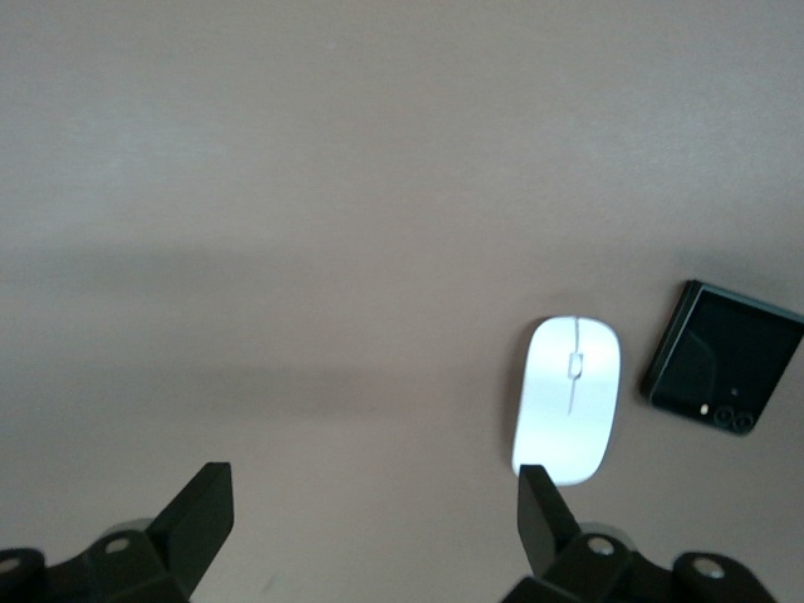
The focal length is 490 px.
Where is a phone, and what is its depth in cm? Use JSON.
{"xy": [726, 374], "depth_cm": 29.6}
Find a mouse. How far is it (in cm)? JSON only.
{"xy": [568, 400], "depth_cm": 29.1}
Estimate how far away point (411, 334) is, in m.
0.311
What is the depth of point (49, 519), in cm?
34.4
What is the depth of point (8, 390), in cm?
32.6
